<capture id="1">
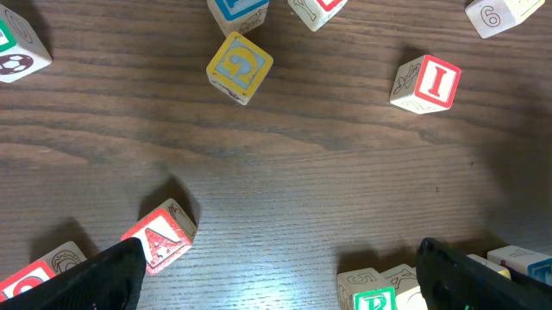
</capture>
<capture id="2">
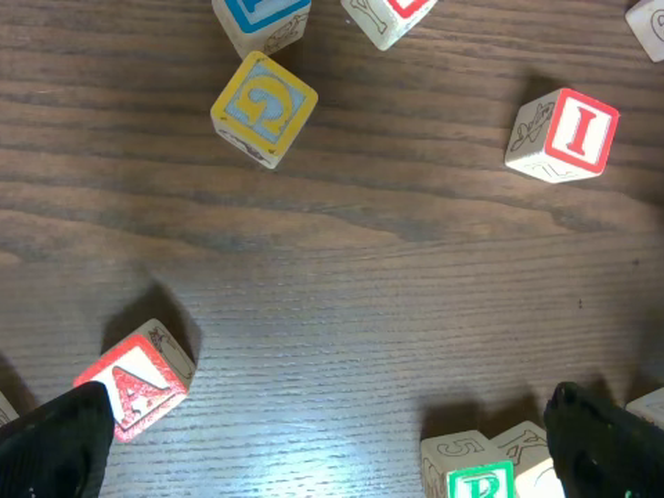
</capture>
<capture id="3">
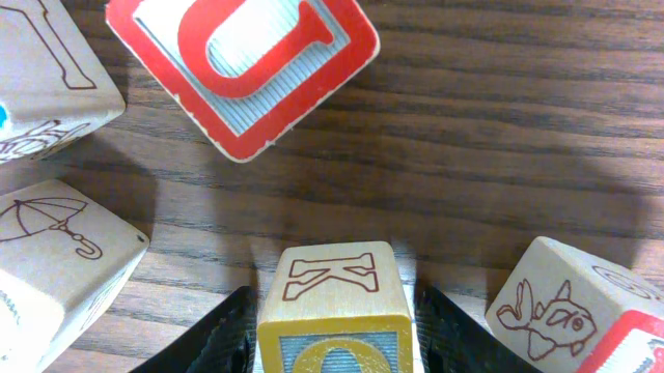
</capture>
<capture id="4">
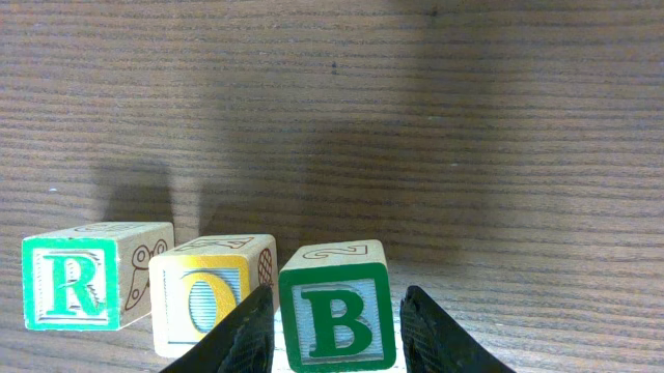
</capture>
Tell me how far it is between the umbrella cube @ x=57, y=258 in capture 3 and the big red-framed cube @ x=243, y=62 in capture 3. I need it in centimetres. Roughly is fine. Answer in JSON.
{"value_cm": 6}
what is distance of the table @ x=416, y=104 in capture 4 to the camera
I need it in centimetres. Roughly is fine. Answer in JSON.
{"value_cm": 12}
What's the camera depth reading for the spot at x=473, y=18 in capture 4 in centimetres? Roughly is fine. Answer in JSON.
{"value_cm": 11}
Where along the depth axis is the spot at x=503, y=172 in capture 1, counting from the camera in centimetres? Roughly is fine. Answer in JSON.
{"value_cm": 24}
